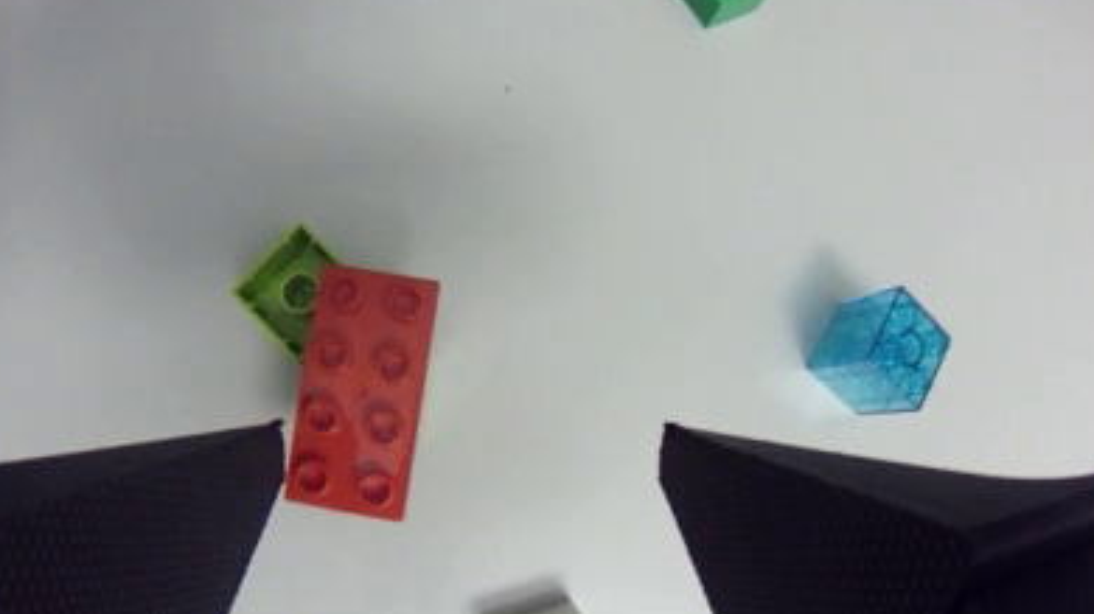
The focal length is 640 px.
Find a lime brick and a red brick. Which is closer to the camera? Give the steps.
Lime brick: at (287, 284), depth ≈ 19.0 cm
Red brick: at (357, 388), depth ≈ 15.6 cm
Depths: 15.6 < 19.0
Closer to the camera: red brick
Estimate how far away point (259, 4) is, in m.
0.233
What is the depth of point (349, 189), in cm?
21.8
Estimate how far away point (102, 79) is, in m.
0.223
